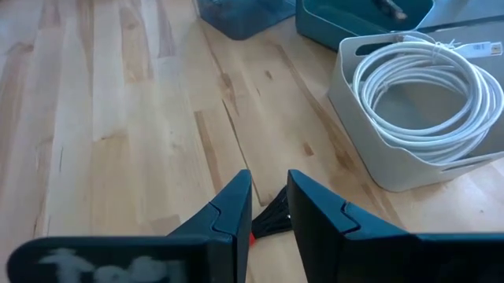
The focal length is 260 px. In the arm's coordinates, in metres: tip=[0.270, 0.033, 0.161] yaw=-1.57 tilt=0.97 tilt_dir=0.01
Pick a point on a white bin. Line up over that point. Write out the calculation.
White bin: at (417, 106)
Spot straight below the gripper: (263, 259)
Gap right in the image: about 0.230 m
Gap up in the image: about 0.204 m
Image right, in the arm's axes = (cos(yaw), sin(yaw)) = (cos(-1.57), sin(-1.57)) = (0.001, -1.000)
Image up, in the arm's axes = (-sin(yaw), cos(yaw)) = (1.000, 0.001)
Move = gap right * image right + gap up * image up = 0.230 * (0.001, -1.000) + 0.204 * (1.000, 0.001) = (0.204, -0.230) m
New position = tip + move = (0.270, 0.033) + (0.204, -0.230) = (0.474, -0.197) m
Length of the move = sqrt(0.204^2 + (-0.230)^2) = 0.307 m
Already lined up (within 0.02 m)? 0.307 >= 0.02, so no
